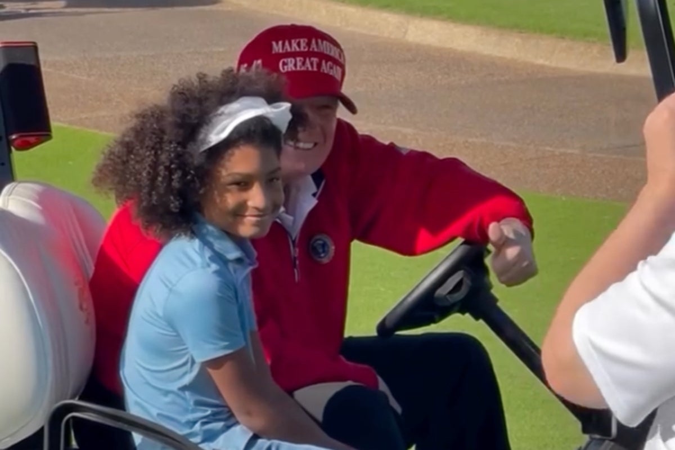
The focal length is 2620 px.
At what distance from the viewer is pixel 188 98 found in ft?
14.6

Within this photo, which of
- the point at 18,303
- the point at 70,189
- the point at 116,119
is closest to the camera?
the point at 18,303

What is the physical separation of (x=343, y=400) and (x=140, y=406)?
0.42m

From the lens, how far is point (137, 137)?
14.9 ft

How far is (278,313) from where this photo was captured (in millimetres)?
4961

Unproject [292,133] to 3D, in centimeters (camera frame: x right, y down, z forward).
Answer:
(-9, -17, 493)

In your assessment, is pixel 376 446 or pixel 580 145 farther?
pixel 580 145

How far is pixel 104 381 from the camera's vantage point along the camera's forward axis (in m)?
4.87

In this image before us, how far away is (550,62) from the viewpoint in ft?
72.2

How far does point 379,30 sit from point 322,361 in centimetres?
1936

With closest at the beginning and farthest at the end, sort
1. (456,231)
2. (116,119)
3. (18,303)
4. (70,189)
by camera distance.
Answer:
1. (18,303)
2. (456,231)
3. (70,189)
4. (116,119)

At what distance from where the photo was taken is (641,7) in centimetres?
394

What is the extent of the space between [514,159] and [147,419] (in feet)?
34.1

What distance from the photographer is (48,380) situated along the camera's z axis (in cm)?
429

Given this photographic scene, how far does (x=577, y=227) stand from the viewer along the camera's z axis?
11.4 m

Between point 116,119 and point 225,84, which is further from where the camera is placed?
point 116,119

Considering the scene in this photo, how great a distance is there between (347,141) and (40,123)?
0.71m

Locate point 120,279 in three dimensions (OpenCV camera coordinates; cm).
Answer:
(-40, 10, 480)

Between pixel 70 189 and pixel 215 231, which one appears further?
pixel 70 189

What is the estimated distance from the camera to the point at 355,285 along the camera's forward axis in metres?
10.2

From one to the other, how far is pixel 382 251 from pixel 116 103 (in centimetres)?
557

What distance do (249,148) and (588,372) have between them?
5.92 feet

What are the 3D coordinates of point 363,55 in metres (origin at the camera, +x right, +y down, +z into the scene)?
(0.22, -1.43, 22.05)
